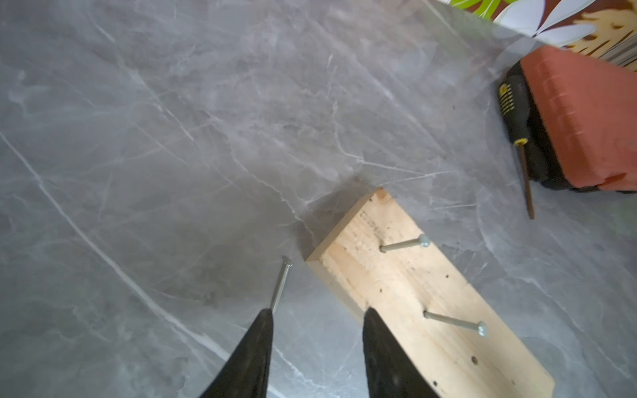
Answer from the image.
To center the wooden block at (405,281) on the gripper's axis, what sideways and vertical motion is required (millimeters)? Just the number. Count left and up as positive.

(-65, -38)

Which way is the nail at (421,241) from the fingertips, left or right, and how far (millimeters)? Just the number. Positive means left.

-58

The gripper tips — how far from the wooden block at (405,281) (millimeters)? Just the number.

96

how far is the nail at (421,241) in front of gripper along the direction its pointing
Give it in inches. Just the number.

1.5

